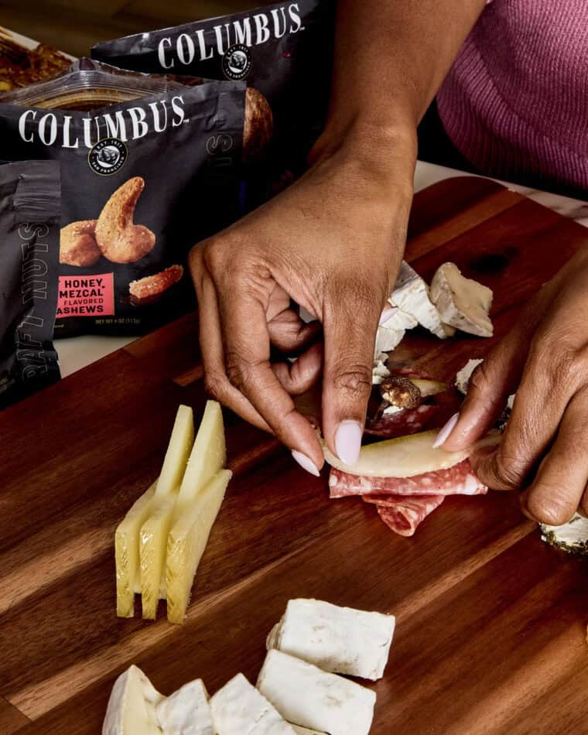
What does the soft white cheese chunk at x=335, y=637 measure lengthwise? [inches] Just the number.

1.9

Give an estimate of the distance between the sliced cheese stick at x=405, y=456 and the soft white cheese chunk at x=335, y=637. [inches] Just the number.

4.0

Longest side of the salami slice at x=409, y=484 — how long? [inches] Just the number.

2.8

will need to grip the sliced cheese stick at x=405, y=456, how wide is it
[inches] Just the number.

0.7

